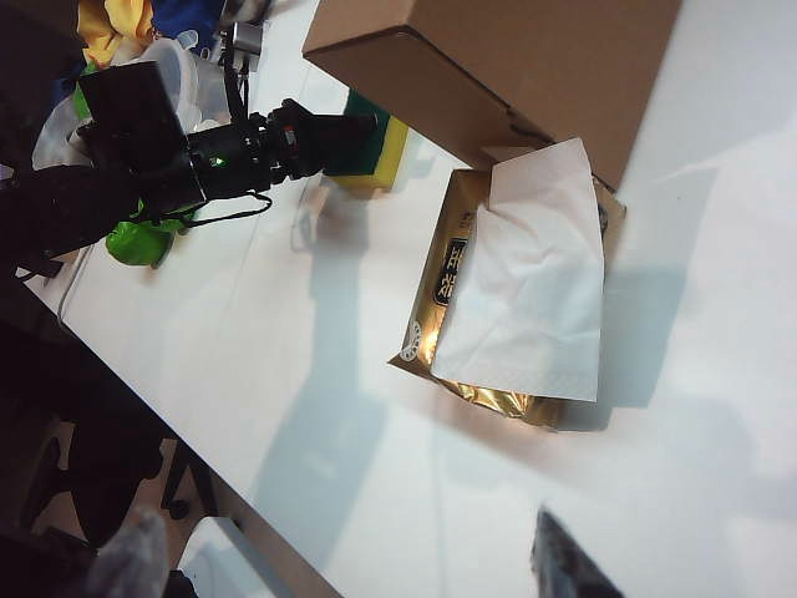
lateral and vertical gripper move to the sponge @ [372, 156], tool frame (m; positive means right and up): (-0.03, -0.07)
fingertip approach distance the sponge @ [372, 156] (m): 0.41
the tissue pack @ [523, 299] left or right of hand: right
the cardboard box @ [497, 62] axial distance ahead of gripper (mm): 209
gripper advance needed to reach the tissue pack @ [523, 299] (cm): 19
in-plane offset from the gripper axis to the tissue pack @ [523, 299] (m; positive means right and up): (0.07, -0.07)
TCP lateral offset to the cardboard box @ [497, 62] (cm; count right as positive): 5
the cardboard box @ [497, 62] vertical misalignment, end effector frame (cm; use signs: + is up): 4
